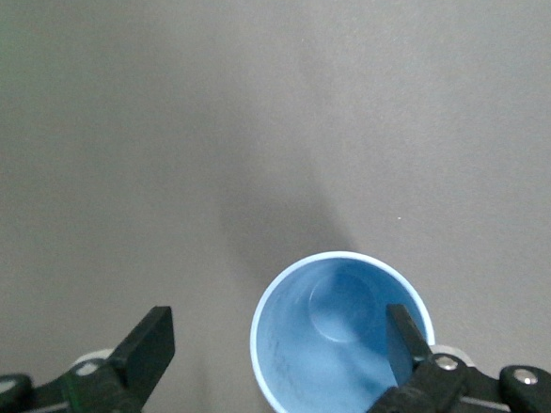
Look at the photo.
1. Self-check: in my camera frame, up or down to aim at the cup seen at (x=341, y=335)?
Down
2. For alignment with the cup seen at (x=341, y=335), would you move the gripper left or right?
Right
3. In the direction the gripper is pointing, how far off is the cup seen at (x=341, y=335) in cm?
About 8.0 centimetres
